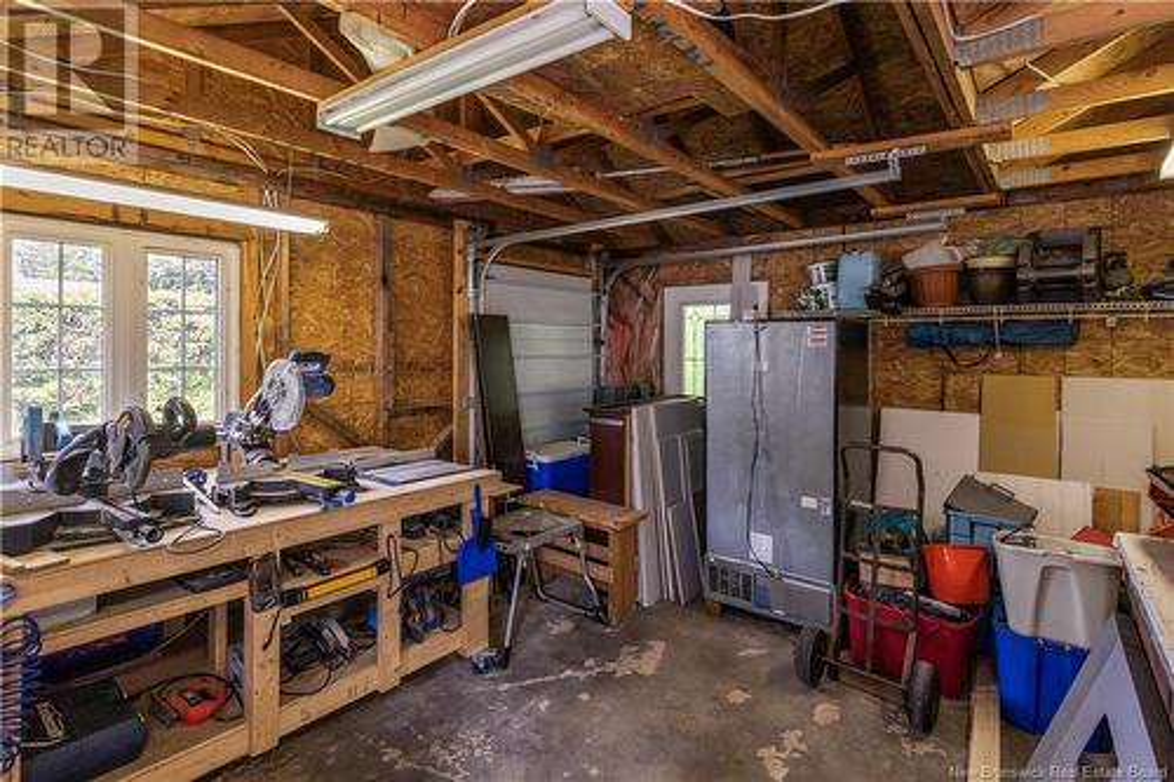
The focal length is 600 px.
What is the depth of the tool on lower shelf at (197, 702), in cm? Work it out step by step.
Edges: (153, 704), (232, 689)
Physical size ≈ 32.2 cm
Size in the image = √((232 - 153)² + (704 - 689)²) = 80 px
Distance = focal length × physical size / size in the image = 600 × 32.2 / 80 = 241.5 cm
